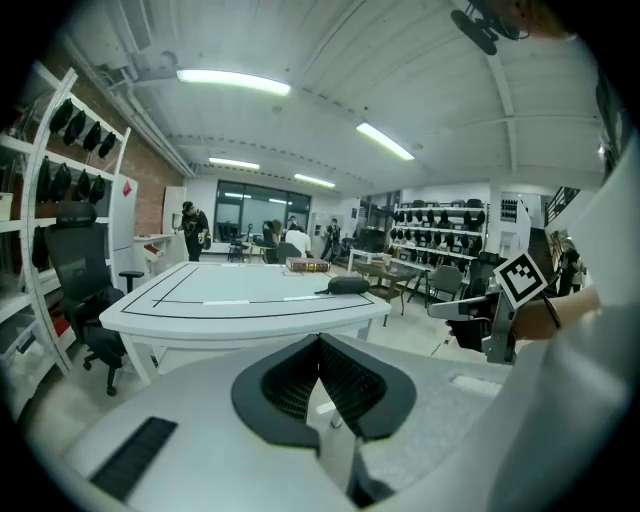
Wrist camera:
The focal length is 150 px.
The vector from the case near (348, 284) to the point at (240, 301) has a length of 35 cm.
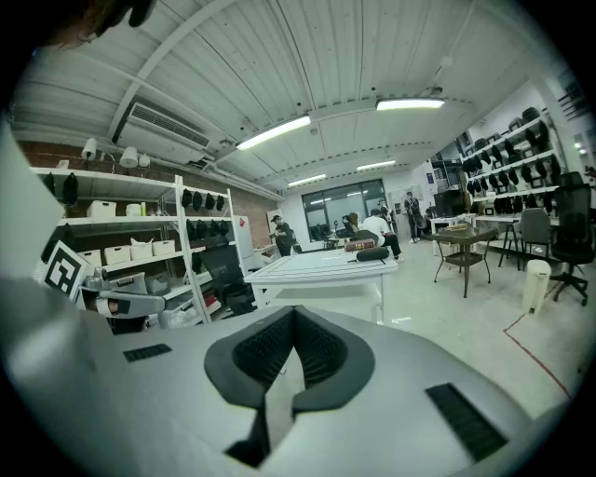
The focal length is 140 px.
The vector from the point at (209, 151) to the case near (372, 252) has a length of 326 cm.
